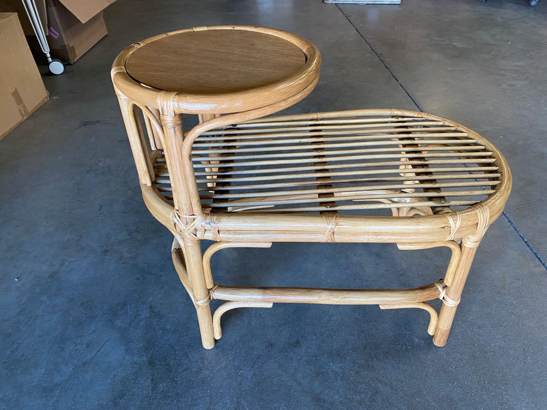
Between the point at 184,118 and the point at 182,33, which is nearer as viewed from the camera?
the point at 182,33

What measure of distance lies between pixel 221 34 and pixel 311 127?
0.37m

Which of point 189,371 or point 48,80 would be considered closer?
point 189,371

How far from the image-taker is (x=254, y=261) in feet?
4.92

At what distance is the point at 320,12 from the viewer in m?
3.80

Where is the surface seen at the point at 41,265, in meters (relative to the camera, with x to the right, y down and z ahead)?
(-0.79, 0.21, 1.47)

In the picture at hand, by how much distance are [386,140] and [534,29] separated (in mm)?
2966

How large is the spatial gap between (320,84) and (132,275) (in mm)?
1701

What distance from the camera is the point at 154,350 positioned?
1.21m

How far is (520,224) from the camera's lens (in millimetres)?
1637

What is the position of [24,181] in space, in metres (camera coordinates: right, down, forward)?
(-1.08, -0.10, 1.87)

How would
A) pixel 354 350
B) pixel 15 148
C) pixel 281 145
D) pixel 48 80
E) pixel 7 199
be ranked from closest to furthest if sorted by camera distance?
pixel 354 350 → pixel 281 145 → pixel 7 199 → pixel 15 148 → pixel 48 80

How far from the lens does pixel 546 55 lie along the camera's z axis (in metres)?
3.06

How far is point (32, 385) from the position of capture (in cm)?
112

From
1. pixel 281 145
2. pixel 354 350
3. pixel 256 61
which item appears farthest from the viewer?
pixel 281 145

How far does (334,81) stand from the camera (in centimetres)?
264

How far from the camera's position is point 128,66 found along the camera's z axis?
3.28ft

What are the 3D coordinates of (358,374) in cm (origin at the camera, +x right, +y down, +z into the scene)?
(22, 45, 114)

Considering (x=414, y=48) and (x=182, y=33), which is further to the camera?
(x=414, y=48)

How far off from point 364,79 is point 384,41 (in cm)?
79

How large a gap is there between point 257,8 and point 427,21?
1.48 m

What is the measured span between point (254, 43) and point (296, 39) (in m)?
0.11

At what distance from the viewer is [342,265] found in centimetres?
147
